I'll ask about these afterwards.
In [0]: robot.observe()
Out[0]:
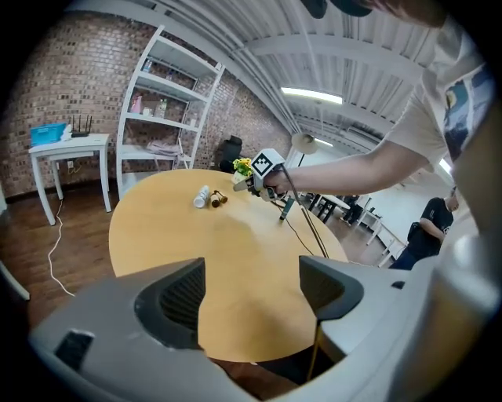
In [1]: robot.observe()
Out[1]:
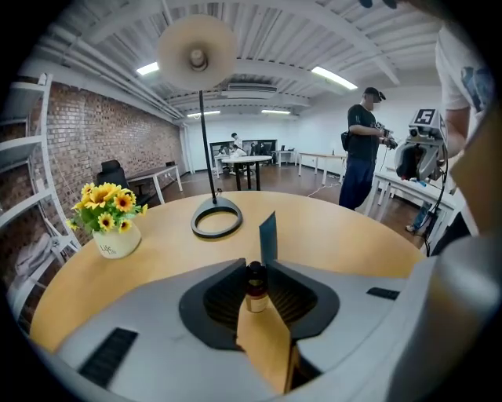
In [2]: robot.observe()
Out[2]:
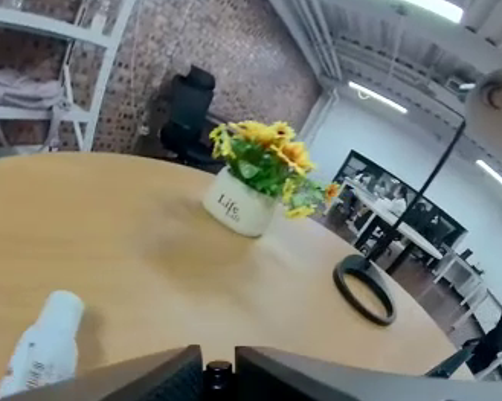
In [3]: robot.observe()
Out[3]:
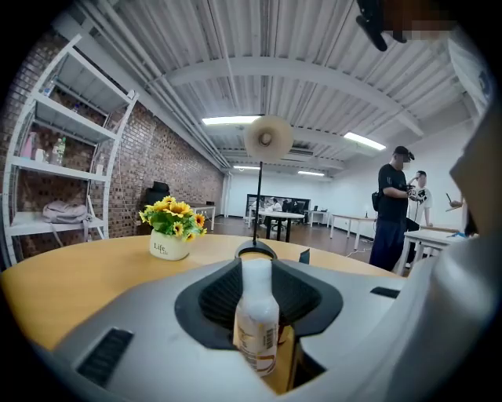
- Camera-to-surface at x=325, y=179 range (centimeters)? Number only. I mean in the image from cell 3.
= 544.8
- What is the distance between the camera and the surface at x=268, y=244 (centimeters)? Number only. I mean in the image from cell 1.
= 13.7
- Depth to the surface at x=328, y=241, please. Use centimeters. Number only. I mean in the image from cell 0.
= 49.7
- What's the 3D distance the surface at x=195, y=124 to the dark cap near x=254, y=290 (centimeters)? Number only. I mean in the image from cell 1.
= 616.5
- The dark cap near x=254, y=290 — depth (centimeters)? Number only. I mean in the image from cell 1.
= 10.1
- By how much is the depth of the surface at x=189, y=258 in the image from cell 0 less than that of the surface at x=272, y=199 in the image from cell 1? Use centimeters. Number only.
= 23.0
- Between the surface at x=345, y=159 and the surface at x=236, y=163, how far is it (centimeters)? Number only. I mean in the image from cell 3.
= 491.6
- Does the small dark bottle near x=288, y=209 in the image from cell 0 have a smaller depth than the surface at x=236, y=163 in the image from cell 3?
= Yes.
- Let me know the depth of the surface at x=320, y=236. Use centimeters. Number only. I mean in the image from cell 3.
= 351.7
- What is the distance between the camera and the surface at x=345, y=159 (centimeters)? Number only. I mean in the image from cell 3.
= 415.6
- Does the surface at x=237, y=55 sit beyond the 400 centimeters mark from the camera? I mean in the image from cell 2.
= No.
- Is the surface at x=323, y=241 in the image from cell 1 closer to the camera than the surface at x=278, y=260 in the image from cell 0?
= Yes.
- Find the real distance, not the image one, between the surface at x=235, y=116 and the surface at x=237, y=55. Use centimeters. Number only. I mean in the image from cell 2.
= 90.8
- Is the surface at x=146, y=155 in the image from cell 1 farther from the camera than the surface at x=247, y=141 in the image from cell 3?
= Yes.
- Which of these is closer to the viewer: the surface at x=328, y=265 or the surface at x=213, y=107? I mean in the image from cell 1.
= surface at x=328, y=265
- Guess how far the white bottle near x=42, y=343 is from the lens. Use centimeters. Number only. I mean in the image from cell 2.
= 8.0
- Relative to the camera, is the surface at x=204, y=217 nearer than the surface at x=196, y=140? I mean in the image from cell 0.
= Yes.
